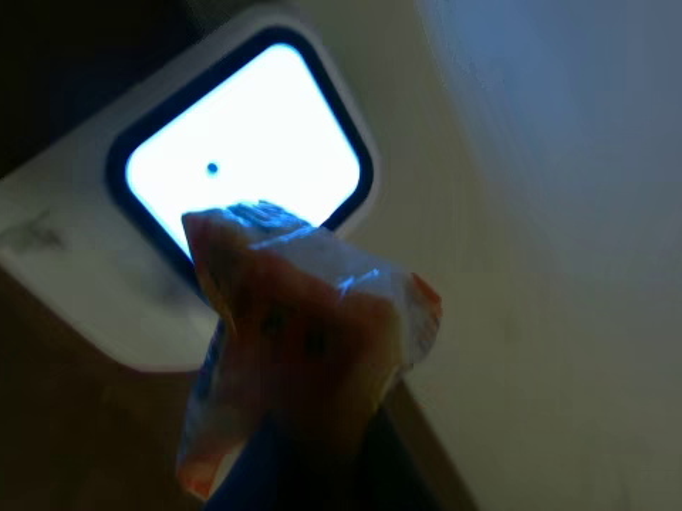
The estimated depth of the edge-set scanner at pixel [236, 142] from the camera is 152 millimeters.
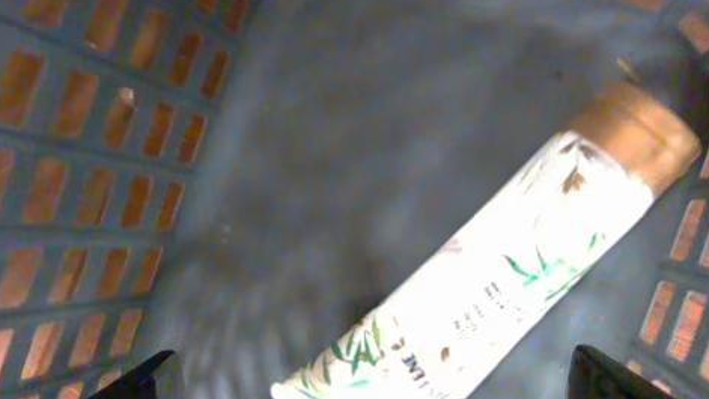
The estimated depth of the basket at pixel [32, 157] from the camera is 200 millimeters.
